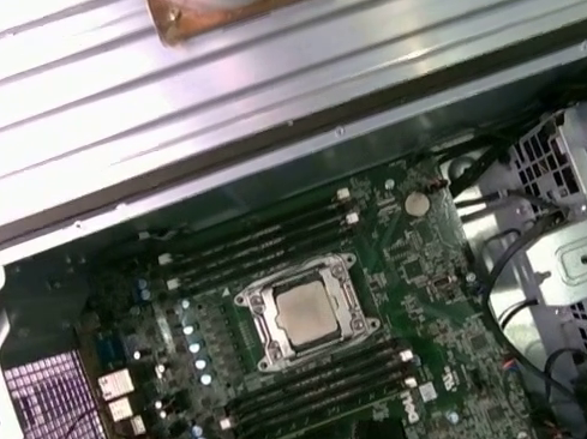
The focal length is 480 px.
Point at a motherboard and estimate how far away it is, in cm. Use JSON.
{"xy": [276, 325], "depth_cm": 37.9}
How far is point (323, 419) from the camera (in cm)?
38.1
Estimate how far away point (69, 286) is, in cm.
31.4
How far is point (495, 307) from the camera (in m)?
0.402
